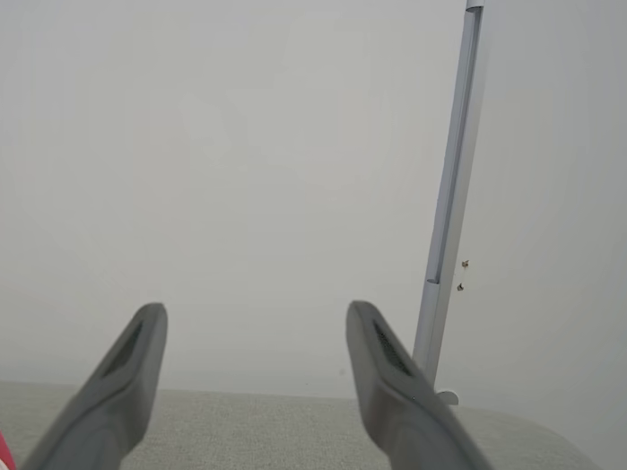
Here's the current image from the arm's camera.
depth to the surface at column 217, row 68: 56 centimetres
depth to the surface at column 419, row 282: 66 centimetres
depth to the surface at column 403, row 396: 8 centimetres
